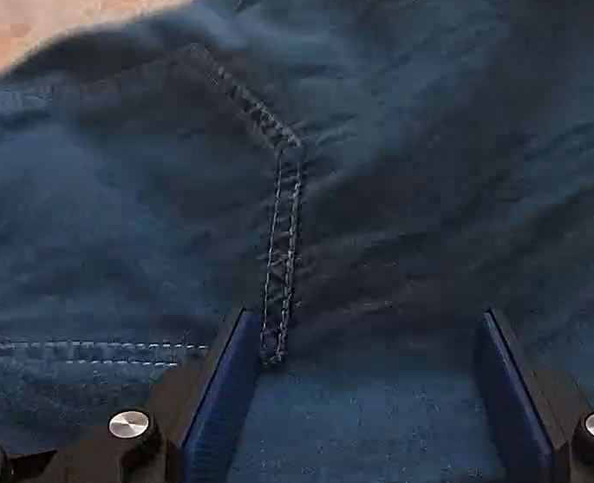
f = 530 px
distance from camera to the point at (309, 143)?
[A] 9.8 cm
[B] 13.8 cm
B
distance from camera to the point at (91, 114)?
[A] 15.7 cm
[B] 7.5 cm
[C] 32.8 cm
A
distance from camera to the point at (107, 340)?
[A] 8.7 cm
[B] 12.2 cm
B
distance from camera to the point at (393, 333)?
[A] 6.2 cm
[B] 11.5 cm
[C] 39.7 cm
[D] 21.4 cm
B
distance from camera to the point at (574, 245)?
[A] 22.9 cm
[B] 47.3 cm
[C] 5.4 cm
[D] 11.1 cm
D
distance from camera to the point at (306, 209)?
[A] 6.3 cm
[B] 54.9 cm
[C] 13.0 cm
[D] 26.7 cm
C
